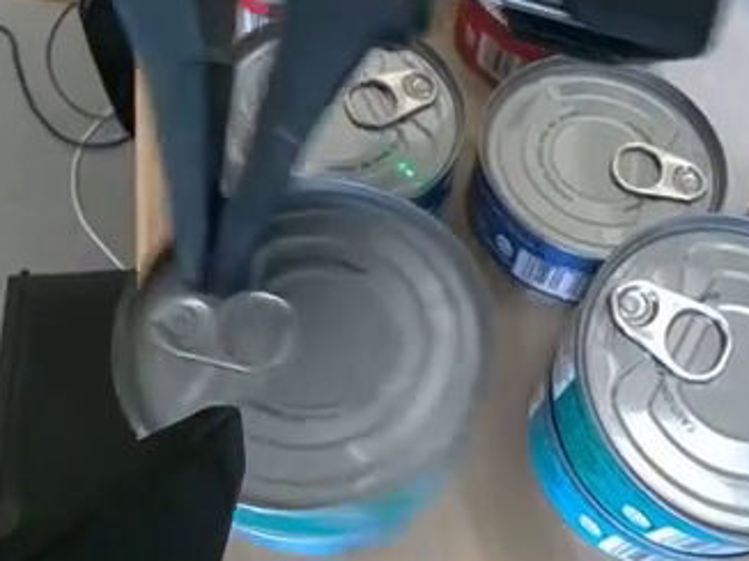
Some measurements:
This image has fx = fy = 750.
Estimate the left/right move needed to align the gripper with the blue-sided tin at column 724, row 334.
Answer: About 5.6cm right.
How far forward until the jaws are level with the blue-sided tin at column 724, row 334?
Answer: Still 7.7cm.
